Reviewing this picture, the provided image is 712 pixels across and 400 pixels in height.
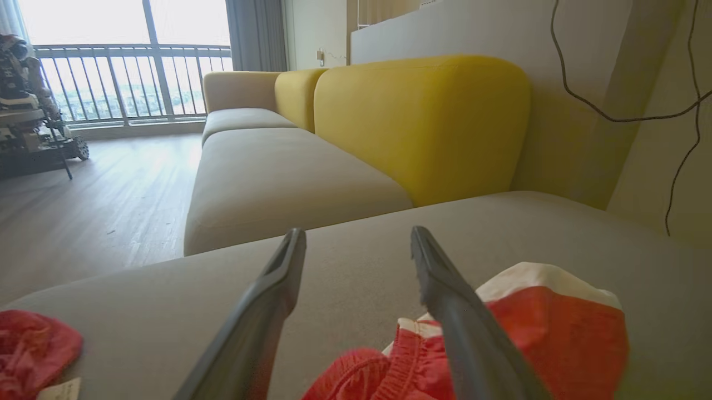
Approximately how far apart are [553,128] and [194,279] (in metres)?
0.88

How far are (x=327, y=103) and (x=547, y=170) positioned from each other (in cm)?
101.7

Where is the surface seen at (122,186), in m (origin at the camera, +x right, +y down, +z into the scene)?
(-1.484, -0.160, 1.678)

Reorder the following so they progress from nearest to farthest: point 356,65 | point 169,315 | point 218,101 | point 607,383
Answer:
point 607,383 < point 169,315 < point 356,65 < point 218,101

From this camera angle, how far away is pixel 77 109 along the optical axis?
113.73 inches

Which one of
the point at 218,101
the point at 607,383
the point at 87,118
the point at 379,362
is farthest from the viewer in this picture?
the point at 87,118

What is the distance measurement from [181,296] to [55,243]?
1.33 metres

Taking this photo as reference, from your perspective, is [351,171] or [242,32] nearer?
[351,171]

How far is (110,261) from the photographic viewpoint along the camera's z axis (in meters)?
0.99

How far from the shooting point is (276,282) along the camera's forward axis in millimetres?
78

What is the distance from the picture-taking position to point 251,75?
251.8cm

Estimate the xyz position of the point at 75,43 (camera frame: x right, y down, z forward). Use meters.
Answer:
(-3.000, -1.803, 2.690)

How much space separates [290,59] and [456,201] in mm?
3241

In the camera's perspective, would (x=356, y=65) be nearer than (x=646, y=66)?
No

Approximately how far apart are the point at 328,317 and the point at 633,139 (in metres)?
0.99

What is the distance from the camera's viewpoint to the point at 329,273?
34.8 centimetres

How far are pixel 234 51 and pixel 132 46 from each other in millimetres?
1097

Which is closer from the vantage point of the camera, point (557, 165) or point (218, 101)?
point (557, 165)

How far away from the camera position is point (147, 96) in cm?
313.2

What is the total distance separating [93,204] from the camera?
4.705 ft

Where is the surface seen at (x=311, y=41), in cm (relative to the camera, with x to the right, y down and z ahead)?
(-38.9, -149.2, 234.9)

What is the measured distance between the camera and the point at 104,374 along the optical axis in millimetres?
224

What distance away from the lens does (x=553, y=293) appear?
9.41 inches
